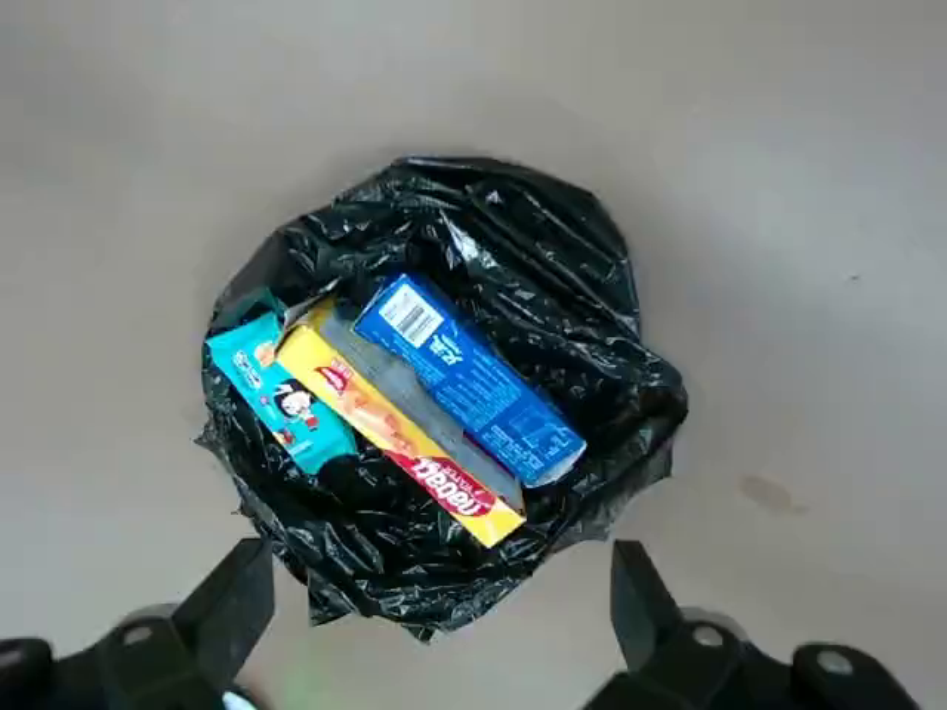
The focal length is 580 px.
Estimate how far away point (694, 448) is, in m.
0.476
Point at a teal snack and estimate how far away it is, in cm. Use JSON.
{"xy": [304, 425], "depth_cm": 44.0}
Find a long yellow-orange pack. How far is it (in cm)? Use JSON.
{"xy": [304, 354], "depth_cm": 34.4}
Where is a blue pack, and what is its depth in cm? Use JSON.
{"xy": [406, 318], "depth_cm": 36.5}
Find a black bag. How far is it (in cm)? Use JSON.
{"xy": [521, 247], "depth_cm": 37.0}
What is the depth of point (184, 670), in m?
0.082
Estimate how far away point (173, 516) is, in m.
0.515
